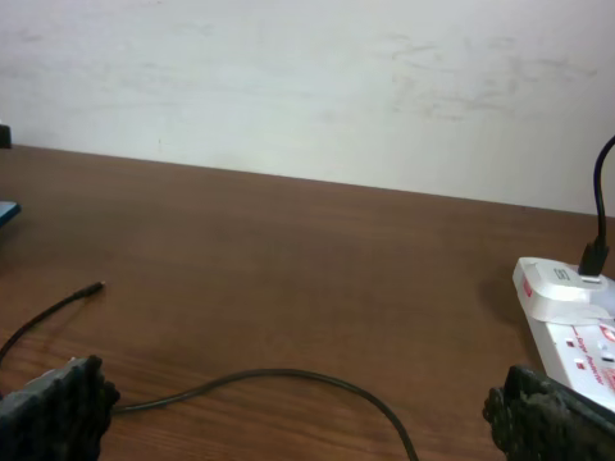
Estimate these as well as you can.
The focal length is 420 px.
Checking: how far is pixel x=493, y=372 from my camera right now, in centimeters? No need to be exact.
32 cm
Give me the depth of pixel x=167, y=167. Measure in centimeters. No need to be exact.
65 cm
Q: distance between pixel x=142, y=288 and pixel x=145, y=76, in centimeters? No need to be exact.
37 cm
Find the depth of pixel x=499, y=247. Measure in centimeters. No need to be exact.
49 cm
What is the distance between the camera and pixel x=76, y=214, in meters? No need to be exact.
0.51 m
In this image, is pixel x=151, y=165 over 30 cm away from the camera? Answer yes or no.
yes
